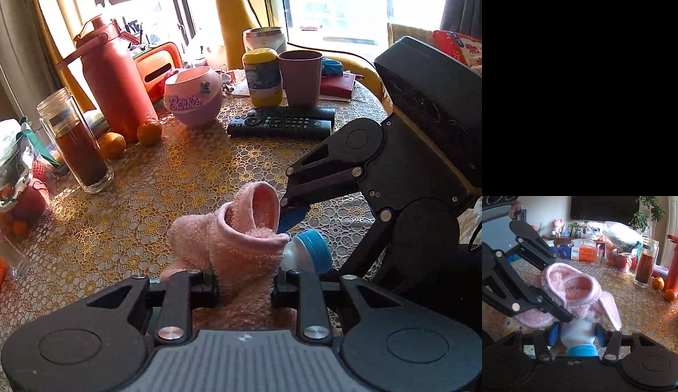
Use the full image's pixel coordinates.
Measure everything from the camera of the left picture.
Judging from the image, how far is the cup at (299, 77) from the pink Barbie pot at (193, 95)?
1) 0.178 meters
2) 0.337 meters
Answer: 1
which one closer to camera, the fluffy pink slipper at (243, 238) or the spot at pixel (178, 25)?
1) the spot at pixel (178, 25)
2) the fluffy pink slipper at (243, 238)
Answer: 2
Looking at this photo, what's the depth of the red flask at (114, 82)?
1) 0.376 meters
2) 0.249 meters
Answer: 1
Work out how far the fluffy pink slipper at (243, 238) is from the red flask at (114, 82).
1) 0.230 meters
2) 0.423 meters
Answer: 2
